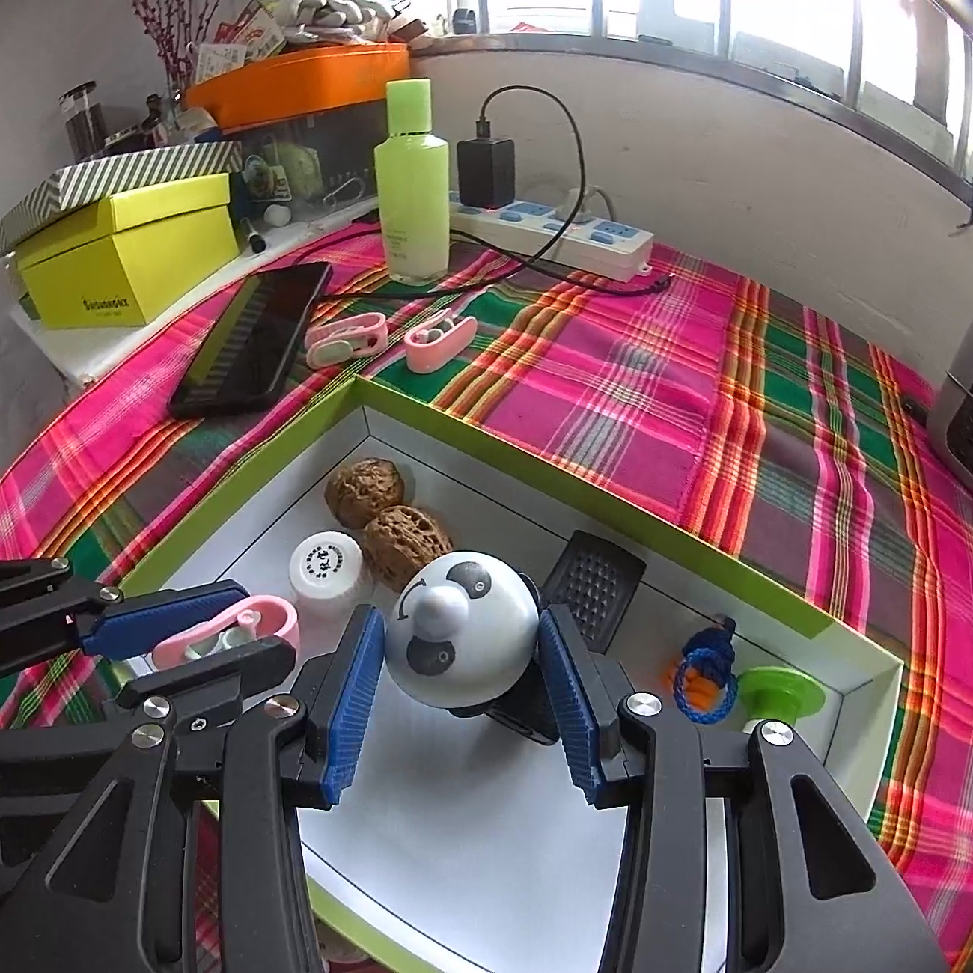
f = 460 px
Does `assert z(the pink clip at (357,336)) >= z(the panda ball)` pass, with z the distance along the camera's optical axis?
Yes.
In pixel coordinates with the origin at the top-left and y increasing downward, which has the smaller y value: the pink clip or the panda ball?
The pink clip.
